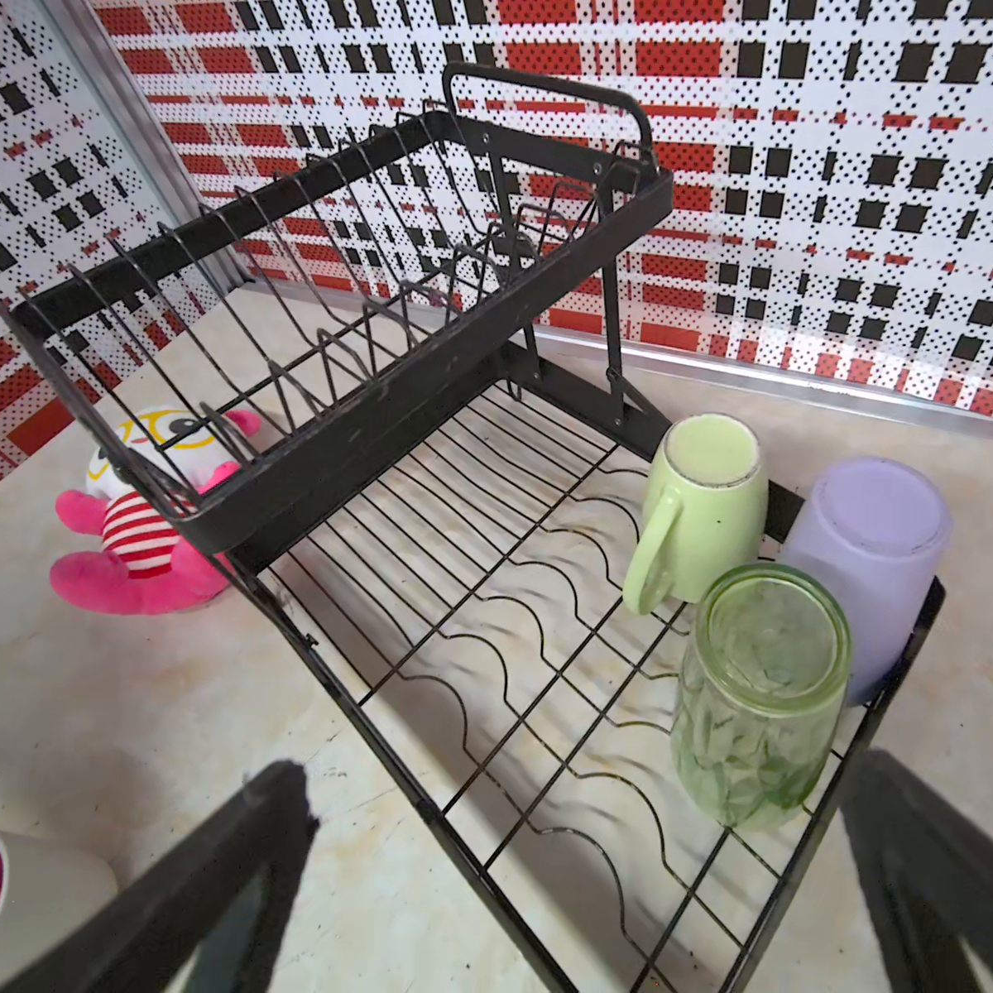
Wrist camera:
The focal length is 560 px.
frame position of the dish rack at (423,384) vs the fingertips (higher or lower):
higher
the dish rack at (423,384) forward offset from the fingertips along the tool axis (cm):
14.9
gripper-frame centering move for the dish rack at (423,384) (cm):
left 6.0 and up 2.5
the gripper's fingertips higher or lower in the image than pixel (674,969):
higher
